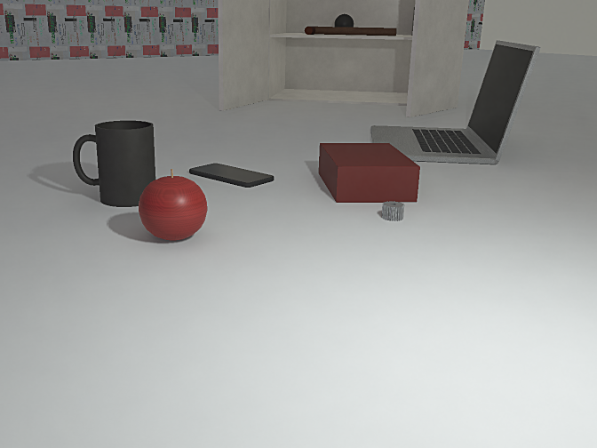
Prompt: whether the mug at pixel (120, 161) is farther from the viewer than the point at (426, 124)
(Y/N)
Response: N

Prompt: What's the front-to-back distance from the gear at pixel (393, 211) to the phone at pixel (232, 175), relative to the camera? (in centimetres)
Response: about 19.0 centimetres

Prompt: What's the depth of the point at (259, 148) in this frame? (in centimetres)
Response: about 129.5 centimetres

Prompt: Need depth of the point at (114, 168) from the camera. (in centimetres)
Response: about 86.1 centimetres

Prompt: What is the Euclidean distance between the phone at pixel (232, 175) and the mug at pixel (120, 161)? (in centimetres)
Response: about 22.7 centimetres

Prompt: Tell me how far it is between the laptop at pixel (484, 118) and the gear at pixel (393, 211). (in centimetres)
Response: about 62.3 centimetres

